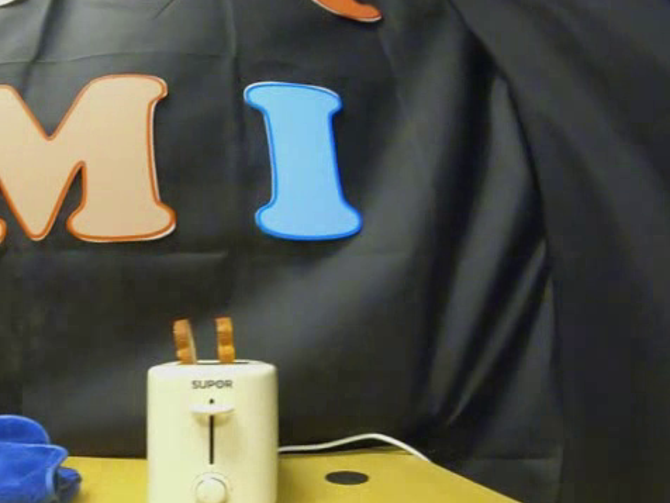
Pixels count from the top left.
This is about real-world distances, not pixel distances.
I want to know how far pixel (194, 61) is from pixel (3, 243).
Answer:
Around 48.9 centimeters.
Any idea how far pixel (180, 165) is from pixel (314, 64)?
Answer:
Around 36.5 centimeters.
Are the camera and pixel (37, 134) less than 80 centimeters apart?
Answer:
Yes.
